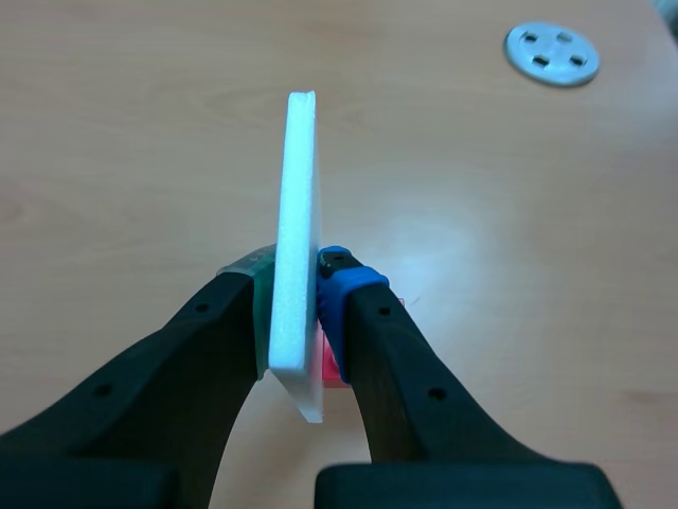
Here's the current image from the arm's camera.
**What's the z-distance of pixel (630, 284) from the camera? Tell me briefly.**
Roughly 255mm from the viewpoint.

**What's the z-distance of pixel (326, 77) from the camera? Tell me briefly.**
Roughly 310mm from the viewpoint.

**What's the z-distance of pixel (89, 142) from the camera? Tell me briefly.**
Roughly 257mm from the viewpoint.

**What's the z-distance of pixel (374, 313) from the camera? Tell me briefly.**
Roughly 87mm from the viewpoint.

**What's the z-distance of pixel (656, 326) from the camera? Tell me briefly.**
Roughly 243mm from the viewpoint.

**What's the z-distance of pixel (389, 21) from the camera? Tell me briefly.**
Roughly 353mm from the viewpoint.

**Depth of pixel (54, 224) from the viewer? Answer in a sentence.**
It's 229mm away.

